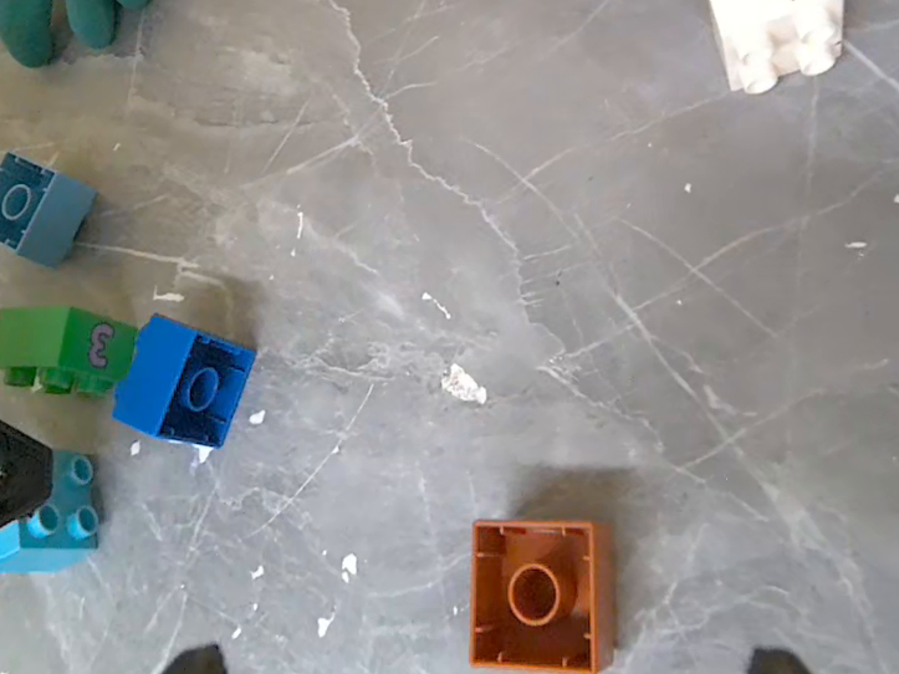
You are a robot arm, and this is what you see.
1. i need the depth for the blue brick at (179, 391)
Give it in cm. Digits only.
26.1
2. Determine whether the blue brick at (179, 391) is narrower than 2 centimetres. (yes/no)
no
